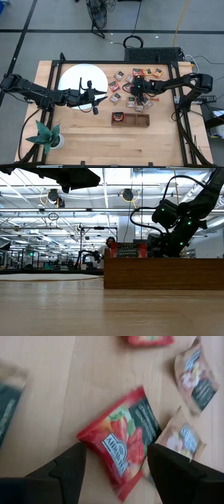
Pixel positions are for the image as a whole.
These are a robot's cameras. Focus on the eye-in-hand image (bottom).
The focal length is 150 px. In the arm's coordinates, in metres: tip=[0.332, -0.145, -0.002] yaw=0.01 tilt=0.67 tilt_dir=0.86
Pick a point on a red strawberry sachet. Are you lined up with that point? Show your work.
Red strawberry sachet: at (123, 441)
Spot straight below the gripper: (116, 446)
Error right in the picture ≈ 0.005 m
Error up in the picture ≈ 0.004 m
Picture right, in the arm's axes = (cos(yaw), sin(yaw)) = (cos(0.01), sin(0.01)) = (1.000, 0.010)
Picture up, in the arm's axes = (-sin(yaw), cos(yaw)) = (-0.010, 1.000)
Move = error right × picture right + error up × picture up = 0.005 × (1.000, 0.010) + 0.004 × (-0.010, 1.000) = (0.005, 0.004) m
Target = tip + move = (0.332, -0.145) + (0.005, 0.004) = (0.337, -0.141) m
Distance to move = √(0.005² + 0.004²) = 0.006 m
Lined up (within 0.02 m)? 0.006 < 0.02, so yes
